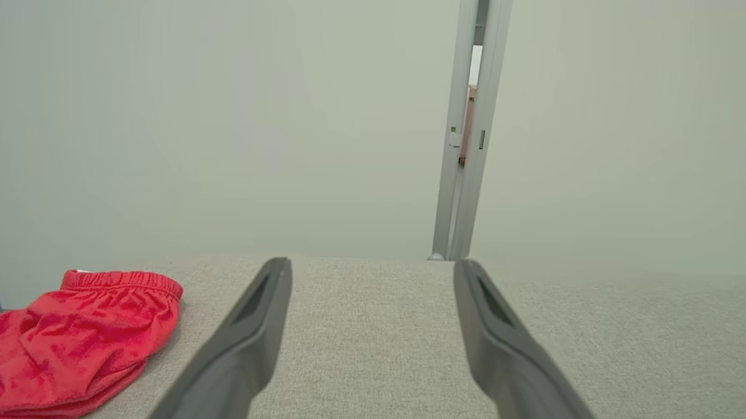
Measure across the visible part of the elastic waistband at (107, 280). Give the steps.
Actual span: about 10.7 cm
Opposite edges: (64, 276), (182, 287)
Span in pixels = sqrt((182 - 64)^2 + (287 - 276)^2) = 119 px
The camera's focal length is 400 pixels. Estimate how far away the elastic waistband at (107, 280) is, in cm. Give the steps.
Distance = focal length * actual span / span in pixels = 400 * 10.7 / 119 = 36.0 cm
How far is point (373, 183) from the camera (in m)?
0.81
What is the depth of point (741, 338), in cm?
38.0
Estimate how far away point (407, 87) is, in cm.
73.5
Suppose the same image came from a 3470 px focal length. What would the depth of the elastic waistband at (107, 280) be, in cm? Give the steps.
Distance = focal length * actual span / span in pixels = 3470 * 10.7 / 119 = 312.0 cm
